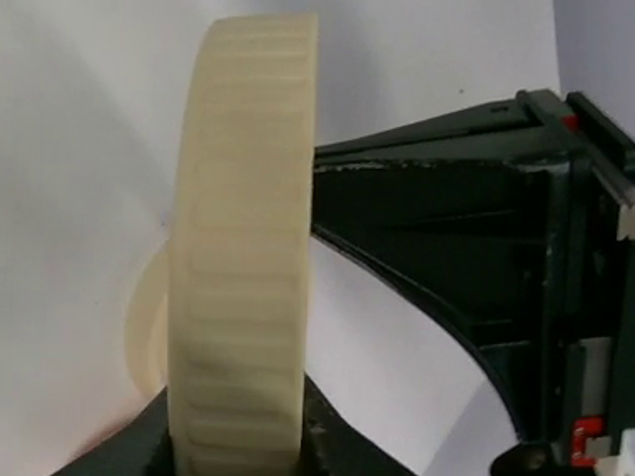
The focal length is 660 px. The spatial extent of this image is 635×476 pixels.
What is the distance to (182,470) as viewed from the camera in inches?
3.97

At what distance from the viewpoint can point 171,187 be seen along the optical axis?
303 mm

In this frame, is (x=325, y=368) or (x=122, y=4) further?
(x=325, y=368)

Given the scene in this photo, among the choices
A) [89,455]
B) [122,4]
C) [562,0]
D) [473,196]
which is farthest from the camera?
[562,0]

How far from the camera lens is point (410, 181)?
185mm

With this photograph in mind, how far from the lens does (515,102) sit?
8.22 inches

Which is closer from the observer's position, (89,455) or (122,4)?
(89,455)

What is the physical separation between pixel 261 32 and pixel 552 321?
0.12m

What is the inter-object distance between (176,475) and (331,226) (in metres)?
0.11

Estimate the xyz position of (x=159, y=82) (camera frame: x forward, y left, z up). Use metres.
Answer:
(0.283, 0.068, 0.067)

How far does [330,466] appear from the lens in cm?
9.1

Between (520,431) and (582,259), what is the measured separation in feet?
0.20

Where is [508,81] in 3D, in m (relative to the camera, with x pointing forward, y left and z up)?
(0.528, -0.145, 0.119)

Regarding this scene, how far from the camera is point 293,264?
0.319 feet

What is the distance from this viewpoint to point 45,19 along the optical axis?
23.6cm

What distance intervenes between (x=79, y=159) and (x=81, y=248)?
0.04 m

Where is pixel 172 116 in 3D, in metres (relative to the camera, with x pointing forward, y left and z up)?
(0.293, 0.065, 0.054)

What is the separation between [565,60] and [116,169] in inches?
20.50

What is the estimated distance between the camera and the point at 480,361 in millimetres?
201

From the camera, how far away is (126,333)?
0.30 meters

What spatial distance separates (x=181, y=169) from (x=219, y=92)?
16mm

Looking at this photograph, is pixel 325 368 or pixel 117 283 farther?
pixel 325 368

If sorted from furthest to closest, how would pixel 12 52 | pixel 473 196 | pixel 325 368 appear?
1. pixel 325 368
2. pixel 12 52
3. pixel 473 196
